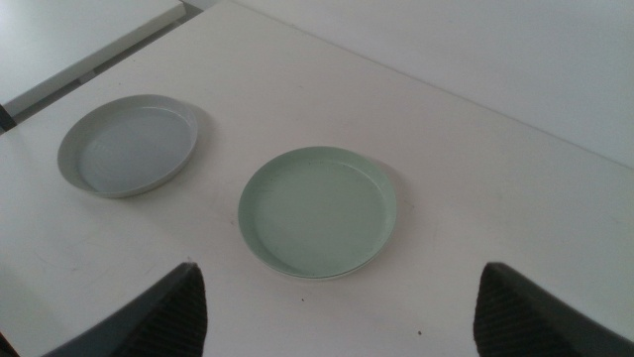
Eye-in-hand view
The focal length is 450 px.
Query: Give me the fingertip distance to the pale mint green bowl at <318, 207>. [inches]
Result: Estimated at 16.8 inches.
